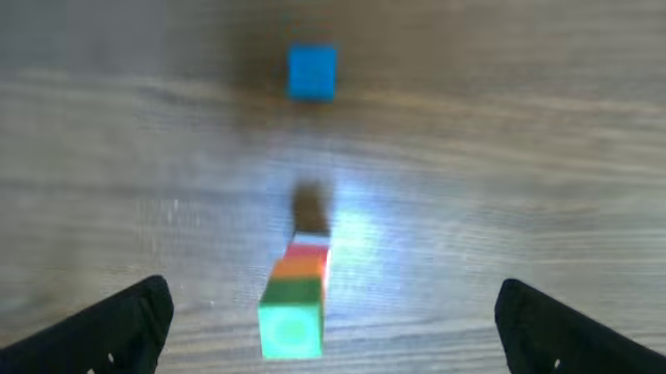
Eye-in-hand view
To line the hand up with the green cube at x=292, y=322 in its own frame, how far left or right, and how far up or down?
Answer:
Shift 1.8cm to the left and 5.2cm down.
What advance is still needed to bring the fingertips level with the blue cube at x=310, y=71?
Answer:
Around 13.5cm forward.
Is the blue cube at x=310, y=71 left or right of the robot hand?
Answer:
From what I can see, left.
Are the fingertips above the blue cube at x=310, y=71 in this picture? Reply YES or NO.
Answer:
NO.
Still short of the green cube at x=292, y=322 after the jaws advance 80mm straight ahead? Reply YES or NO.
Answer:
NO
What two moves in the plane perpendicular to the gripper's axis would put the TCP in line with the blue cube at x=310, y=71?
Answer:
Move the gripper 1.5cm to the left and 4.1cm up.
